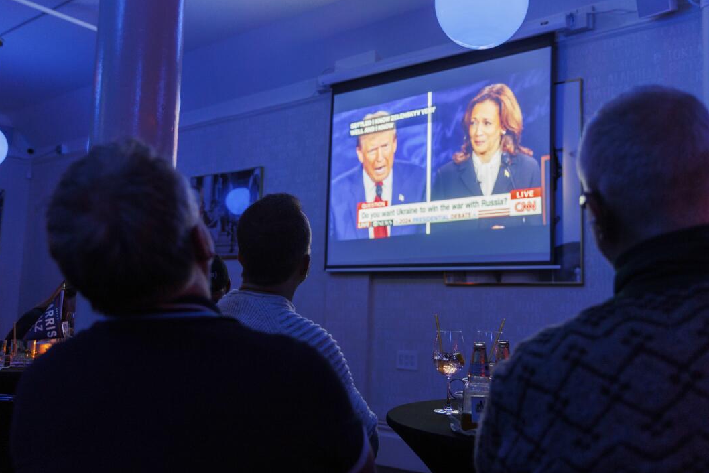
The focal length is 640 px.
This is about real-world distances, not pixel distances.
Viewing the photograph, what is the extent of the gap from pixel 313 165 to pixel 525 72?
180 centimetres

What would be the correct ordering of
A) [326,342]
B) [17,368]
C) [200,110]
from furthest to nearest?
[200,110]
[17,368]
[326,342]

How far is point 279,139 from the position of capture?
516cm

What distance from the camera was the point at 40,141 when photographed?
295 inches

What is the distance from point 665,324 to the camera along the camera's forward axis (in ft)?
2.52

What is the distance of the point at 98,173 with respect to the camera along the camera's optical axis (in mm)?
879

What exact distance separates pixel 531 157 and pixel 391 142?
1.04 meters

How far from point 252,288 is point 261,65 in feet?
12.9

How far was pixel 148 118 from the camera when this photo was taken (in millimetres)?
2019

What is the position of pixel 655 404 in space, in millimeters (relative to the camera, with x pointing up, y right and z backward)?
(-199, 355, -753)

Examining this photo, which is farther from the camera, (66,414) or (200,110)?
(200,110)

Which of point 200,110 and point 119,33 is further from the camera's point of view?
point 200,110

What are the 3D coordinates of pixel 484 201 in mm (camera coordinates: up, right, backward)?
(207, 779, -3835)

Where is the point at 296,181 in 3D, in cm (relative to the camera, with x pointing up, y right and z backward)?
(43, -46, -501)

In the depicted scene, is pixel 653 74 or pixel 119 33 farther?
pixel 653 74

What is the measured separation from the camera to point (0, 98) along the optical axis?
6.99 m

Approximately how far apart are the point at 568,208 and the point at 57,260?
309 cm

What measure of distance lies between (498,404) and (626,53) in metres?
3.20

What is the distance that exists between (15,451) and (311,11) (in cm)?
444

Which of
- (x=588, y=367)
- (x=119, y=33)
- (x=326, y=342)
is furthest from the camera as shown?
(x=119, y=33)

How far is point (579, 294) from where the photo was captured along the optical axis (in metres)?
3.51

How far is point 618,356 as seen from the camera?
0.77 m

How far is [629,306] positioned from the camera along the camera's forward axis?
0.81 meters
